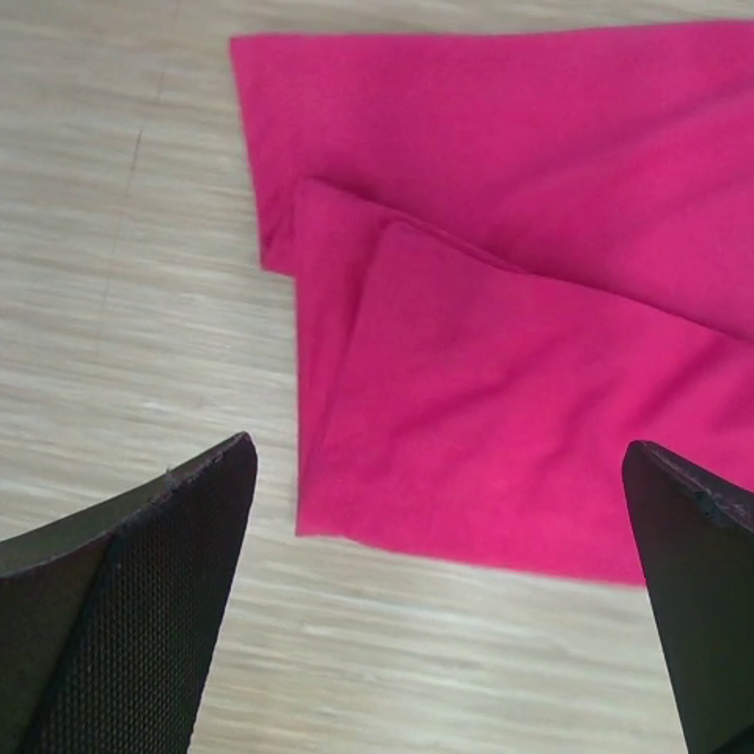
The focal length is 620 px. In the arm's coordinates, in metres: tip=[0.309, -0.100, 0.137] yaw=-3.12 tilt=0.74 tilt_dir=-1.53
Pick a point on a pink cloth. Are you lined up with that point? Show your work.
Pink cloth: pixel (583, 283)
Spot straight below the gripper: (451, 383)
Offset right in the image ~ 0.055 m
Offset up in the image ~ 0.043 m
Image right, in the arm's axes = (cos(yaw), sin(yaw)) = (cos(-3.12), sin(-3.12)) = (-1.000, -0.022)
Image up, in the arm's axes = (-sin(yaw), cos(yaw)) = (0.022, -1.000)
Move = offset right * image right + offset up * image up = 0.055 * (-1.000, -0.022) + 0.043 * (0.022, -1.000) = (-0.054, -0.044) m
New position = tip + move = (0.309, -0.100) + (-0.054, -0.044) = (0.255, -0.144) m
Distance to move = sqrt((-0.054)**2 + (-0.044)**2) = 0.070 m
Lined up (within 0.02 m)? 0.070 >= 0.02, so no
